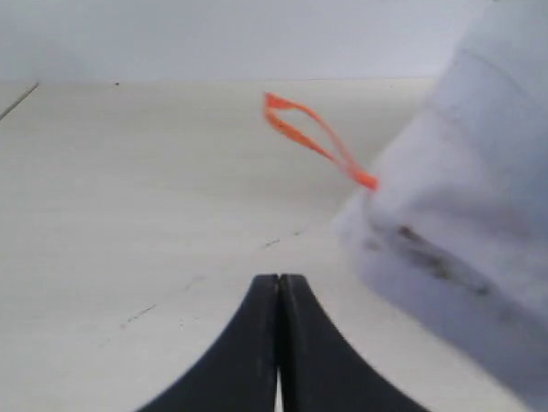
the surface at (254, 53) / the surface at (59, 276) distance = 16.5 in
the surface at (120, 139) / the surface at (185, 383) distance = 20.2 in
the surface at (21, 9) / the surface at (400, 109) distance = 20.9 in
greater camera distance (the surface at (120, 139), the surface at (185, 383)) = the surface at (120, 139)
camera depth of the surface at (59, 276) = 14.4 in
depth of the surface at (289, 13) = 23.9 in
